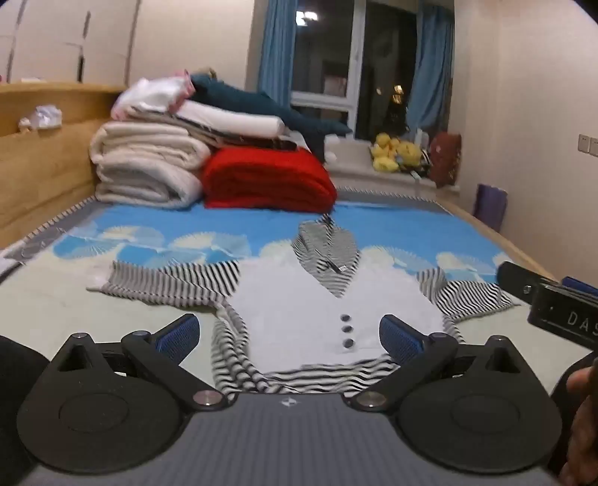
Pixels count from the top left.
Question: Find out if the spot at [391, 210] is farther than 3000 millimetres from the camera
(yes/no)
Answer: No.

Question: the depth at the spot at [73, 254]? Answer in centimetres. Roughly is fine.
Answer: 67 centimetres.

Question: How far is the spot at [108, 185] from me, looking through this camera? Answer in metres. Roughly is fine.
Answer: 1.10 metres.

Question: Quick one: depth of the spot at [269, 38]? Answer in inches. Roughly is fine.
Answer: 69 inches.

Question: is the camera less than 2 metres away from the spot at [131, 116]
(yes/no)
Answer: Yes.

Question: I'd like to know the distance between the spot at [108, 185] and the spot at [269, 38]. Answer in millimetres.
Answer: 1685 millimetres.

